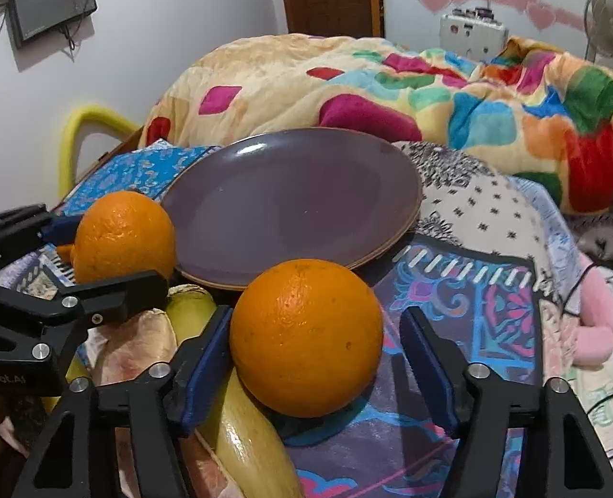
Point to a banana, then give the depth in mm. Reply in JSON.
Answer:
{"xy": [239, 425], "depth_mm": 89}

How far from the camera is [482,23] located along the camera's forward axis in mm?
963

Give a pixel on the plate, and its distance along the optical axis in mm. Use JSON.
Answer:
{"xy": [292, 200], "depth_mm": 218}

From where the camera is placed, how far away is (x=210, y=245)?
0.627ft

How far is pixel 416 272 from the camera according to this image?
0.517ft

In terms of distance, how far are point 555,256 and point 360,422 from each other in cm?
31.9

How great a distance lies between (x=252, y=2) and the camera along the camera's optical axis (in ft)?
5.770

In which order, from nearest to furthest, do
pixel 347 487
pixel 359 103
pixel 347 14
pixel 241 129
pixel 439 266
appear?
pixel 347 487
pixel 439 266
pixel 359 103
pixel 241 129
pixel 347 14

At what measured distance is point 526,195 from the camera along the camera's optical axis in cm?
29.3

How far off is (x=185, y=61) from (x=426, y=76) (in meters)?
1.527

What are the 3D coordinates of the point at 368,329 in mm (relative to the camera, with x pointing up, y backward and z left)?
(-28, -100, -21)

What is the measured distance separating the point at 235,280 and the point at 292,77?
0.505 m

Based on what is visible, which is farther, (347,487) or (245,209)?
(245,209)

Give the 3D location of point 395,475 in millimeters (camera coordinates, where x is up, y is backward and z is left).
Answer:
(-93, -91, -35)

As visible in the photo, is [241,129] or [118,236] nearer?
[118,236]

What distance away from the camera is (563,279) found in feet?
0.839

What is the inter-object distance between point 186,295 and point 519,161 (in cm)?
44.3

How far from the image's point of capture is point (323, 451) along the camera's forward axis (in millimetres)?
103

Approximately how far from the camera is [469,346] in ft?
0.407
